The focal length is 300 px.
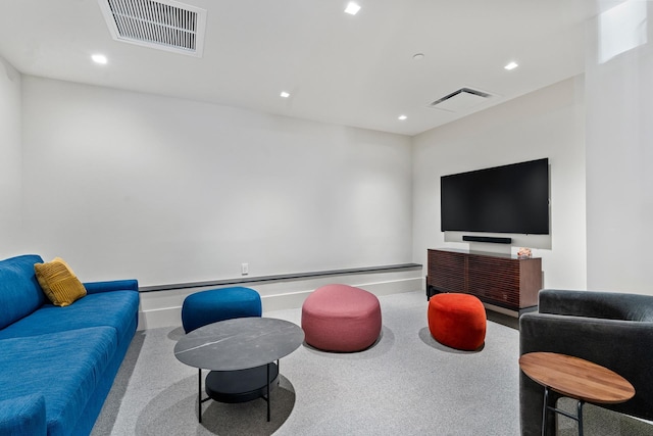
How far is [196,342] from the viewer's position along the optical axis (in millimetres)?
1984

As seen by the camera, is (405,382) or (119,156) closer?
(405,382)

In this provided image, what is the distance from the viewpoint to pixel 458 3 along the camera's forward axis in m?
2.09

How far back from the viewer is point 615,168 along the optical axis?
218cm

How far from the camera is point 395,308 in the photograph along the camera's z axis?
4082mm

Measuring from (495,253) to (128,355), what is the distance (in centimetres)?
421

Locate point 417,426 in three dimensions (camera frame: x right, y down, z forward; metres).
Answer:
(0.54, 1.23, 1.79)

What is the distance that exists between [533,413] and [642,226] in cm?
150

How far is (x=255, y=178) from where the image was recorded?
4.17 meters

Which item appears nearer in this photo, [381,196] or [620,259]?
[620,259]

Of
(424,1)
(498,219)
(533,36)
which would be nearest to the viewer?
(424,1)

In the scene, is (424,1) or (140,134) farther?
(140,134)

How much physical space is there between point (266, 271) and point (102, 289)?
6.06ft

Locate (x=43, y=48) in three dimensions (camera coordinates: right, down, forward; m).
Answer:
(-2.45, -1.47, 2.64)

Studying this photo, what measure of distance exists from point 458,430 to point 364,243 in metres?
3.32

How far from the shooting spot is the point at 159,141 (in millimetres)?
3658

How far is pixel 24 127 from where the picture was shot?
312 cm

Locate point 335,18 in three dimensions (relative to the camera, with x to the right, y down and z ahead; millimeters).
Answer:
(64, -1468, 2248)

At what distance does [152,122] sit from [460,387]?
410cm

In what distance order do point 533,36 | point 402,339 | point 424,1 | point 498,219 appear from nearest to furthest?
1. point 424,1
2. point 533,36
3. point 402,339
4. point 498,219

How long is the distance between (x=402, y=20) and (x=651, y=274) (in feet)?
7.98

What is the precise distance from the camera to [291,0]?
206cm

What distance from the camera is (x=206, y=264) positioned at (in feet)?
12.7
